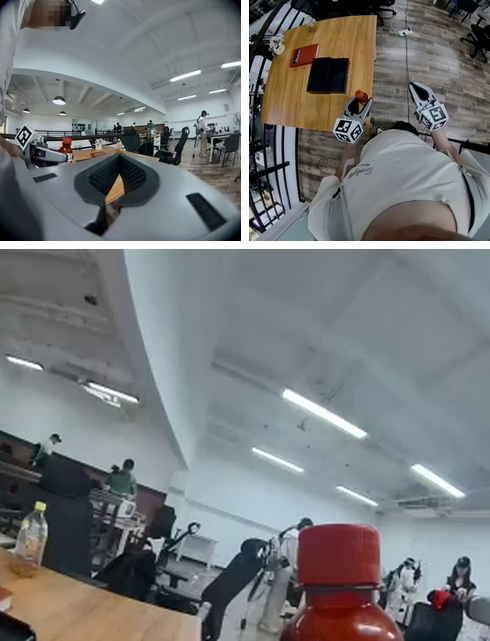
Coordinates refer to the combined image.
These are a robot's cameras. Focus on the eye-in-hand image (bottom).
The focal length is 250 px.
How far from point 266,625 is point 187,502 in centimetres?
383.4

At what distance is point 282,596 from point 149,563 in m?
2.150

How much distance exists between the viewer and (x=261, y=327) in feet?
11.264

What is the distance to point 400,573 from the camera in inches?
138.66

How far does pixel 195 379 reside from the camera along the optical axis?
3.933m

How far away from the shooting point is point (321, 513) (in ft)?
19.807

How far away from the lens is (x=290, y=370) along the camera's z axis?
3.878m

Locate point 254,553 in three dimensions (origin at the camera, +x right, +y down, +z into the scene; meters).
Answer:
(0.043, 0.751, 1.723)

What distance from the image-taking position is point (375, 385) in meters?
3.372

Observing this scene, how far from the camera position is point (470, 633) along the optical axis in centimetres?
245.7

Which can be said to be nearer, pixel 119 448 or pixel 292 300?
pixel 292 300

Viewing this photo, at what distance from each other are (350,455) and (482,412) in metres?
2.818

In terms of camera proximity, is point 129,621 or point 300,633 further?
point 129,621

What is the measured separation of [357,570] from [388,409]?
4158 millimetres

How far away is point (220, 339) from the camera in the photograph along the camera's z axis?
12.826 feet

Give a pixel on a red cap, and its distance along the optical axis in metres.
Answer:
(340, 556), 0.081 metres

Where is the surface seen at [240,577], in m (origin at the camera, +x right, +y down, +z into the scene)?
(-0.075, 0.877, 1.622)

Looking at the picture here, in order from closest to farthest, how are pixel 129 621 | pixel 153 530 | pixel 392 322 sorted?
pixel 129 621 → pixel 392 322 → pixel 153 530
